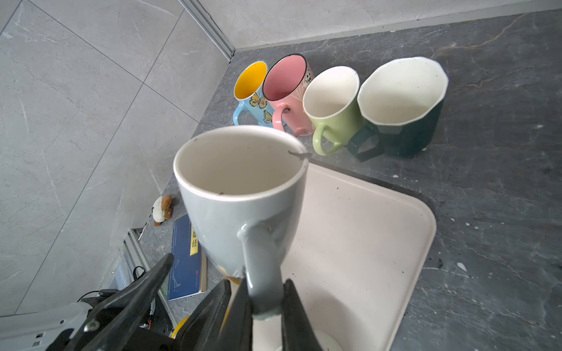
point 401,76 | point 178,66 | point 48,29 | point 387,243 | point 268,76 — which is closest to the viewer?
point 401,76

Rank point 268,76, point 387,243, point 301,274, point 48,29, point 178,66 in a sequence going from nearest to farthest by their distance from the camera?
point 387,243 < point 301,274 < point 268,76 < point 48,29 < point 178,66

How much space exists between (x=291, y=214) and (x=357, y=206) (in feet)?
0.77

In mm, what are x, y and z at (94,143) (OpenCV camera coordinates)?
(-512, -89, 574)

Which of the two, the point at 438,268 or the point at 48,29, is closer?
the point at 438,268

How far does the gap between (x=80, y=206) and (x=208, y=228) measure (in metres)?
0.73

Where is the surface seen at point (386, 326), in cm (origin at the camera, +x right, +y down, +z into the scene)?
(14.4, 17.5, 24.4)

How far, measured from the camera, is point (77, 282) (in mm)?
635

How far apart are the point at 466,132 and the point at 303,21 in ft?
1.40

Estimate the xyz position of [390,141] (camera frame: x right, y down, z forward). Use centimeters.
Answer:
(15.0, -4.0, 24.5)

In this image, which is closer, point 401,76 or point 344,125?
point 401,76

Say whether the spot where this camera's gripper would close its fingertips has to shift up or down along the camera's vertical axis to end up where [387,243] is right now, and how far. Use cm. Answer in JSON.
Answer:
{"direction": "down", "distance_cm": 3.7}

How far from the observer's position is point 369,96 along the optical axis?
252 millimetres

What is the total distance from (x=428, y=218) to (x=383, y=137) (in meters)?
0.12

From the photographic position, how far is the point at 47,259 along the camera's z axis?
1.873ft

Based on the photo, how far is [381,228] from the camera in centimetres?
28.3

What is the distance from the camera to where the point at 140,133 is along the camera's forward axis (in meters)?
0.64

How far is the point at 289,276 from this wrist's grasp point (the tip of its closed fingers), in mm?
262

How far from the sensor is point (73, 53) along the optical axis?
0.50 meters

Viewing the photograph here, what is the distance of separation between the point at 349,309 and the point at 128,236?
0.73m

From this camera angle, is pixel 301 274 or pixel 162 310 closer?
pixel 301 274

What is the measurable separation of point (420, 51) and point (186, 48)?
0.67 metres

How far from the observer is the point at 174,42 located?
2.108 ft

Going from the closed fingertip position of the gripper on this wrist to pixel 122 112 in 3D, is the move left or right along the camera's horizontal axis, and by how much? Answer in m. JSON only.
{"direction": "left", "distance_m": 0.450}

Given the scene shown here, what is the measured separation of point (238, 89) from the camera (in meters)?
0.41

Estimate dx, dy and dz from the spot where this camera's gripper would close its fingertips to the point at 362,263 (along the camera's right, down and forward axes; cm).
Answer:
(13.1, 6.6, 18.6)

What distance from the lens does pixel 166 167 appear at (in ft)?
2.40
